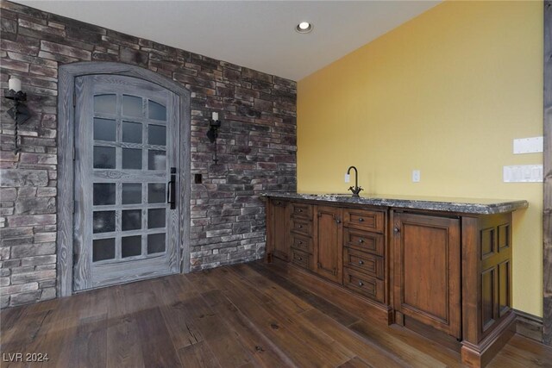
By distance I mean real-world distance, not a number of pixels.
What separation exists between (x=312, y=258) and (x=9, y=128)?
308 centimetres

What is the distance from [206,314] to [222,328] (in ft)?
0.90

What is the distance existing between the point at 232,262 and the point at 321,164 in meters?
1.83

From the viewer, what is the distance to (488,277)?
5.51 feet

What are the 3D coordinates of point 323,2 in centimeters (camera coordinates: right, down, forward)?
(42, -164, 232)

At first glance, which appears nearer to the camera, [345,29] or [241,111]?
[345,29]

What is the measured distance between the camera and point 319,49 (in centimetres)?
312

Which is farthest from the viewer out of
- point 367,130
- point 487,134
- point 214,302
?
point 367,130

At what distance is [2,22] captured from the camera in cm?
228

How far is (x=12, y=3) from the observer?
232 centimetres

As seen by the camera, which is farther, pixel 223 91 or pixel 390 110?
pixel 223 91

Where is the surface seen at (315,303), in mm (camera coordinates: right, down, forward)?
(361, 1102, 2377)

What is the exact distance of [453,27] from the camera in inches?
87.6

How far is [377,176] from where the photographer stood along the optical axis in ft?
9.37

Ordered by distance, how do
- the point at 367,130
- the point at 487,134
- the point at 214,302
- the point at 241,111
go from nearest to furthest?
the point at 487,134, the point at 214,302, the point at 367,130, the point at 241,111

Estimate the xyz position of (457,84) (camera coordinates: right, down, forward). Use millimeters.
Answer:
(1549, -846, 2207)

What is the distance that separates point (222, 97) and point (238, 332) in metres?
2.74

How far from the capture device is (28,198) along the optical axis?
2361 millimetres

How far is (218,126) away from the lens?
3.26 m

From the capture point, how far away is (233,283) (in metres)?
2.84

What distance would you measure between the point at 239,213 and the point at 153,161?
126cm

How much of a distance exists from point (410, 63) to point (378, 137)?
769mm

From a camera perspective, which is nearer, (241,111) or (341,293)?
(341,293)
